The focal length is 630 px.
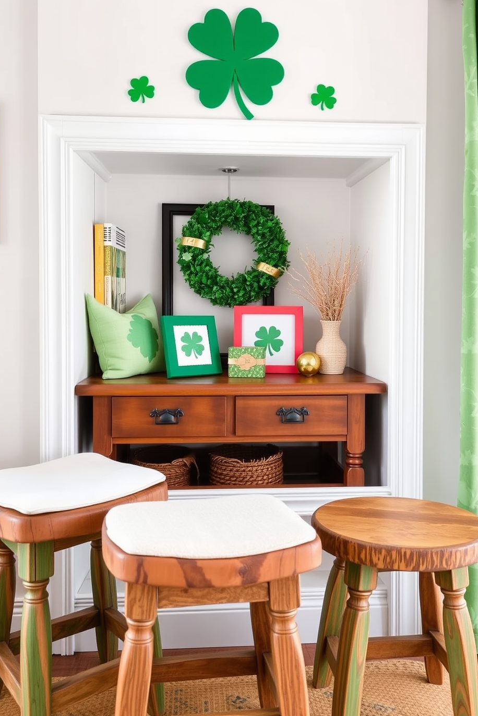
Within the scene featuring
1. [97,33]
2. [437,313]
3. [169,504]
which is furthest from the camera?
[437,313]

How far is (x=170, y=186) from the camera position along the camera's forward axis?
242cm

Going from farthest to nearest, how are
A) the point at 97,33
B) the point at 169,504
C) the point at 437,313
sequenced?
the point at 437,313
the point at 97,33
the point at 169,504

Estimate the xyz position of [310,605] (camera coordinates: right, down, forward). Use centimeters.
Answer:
(24, 82, 208)

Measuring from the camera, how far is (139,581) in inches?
44.7

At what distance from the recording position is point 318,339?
251 centimetres

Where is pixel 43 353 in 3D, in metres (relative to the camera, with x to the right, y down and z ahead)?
(-0.60, -0.01, 1.94)

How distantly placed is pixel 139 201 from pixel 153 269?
27 cm

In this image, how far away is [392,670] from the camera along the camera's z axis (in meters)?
1.93

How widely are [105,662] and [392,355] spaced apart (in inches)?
48.9

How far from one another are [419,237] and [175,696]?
1554 mm

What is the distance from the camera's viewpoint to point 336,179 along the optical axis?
2.46m

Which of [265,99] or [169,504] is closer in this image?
[169,504]

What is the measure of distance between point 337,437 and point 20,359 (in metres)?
1.05

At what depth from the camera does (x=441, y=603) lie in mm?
1769

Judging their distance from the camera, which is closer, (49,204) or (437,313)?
(49,204)

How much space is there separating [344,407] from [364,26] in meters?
1.19

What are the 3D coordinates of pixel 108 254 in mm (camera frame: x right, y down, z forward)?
(-459, -364, 2214)

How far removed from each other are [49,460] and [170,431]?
0.38 meters

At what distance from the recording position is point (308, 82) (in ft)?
6.38

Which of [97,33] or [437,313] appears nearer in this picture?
[97,33]

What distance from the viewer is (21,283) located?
201 cm

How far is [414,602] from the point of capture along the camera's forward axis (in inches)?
81.5
